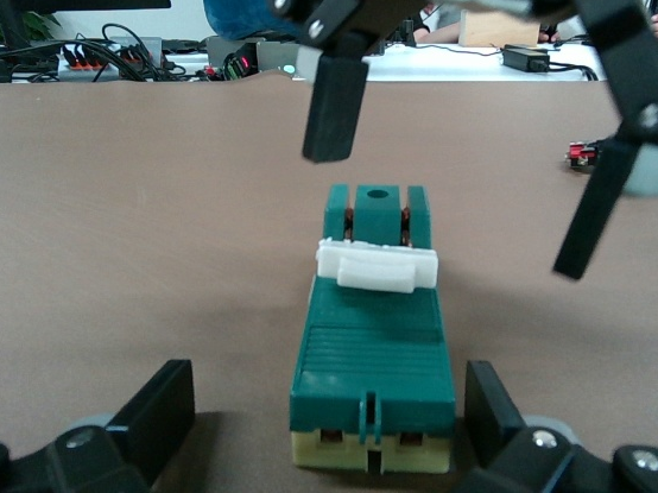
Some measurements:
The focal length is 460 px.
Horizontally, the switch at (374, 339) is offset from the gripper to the right.
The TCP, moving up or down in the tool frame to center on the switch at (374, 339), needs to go 27 mm up.
